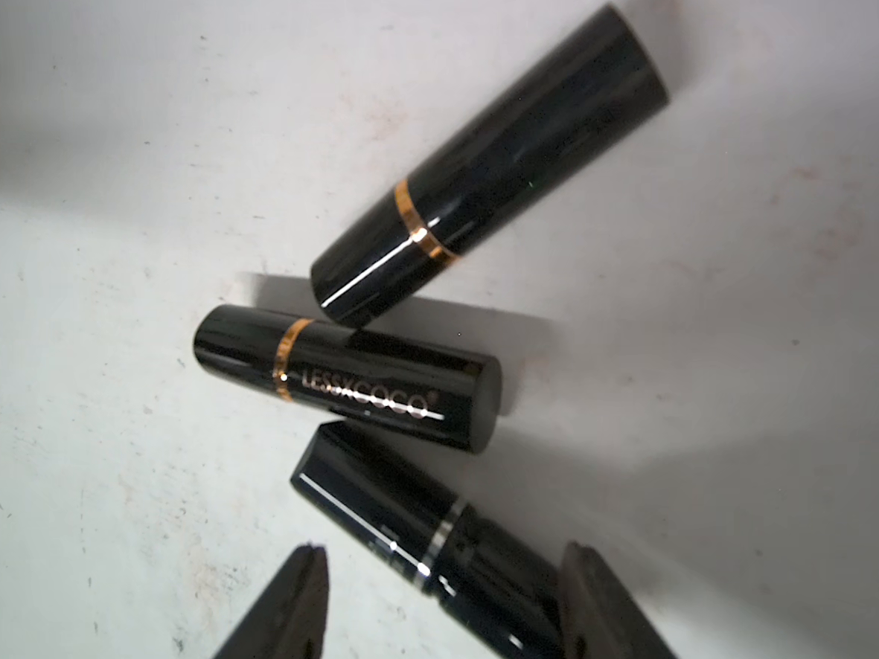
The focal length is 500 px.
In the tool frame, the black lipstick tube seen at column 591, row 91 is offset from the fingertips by 1.0 in right, 3.1 in up and 1.0 in forward.
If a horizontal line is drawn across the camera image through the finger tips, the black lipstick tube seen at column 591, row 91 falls above it.
